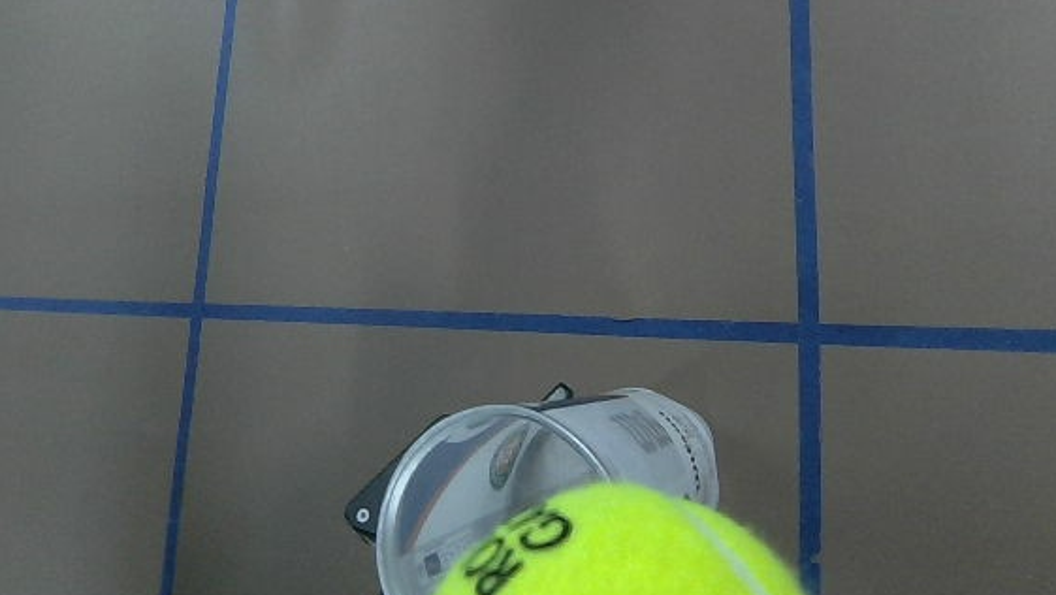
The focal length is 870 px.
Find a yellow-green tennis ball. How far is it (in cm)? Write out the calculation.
Location: (610, 567)
Edge pixels: (454, 568), (785, 568)
Apparent span = 785 - 454 = 331 px
Real span: about 5.1 cm
Distance from the camera = focal length * real span / apparent span = 870 * 5.1 / 331 = 13.4 cm
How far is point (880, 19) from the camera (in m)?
0.434
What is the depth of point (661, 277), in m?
0.459
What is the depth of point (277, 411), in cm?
55.1
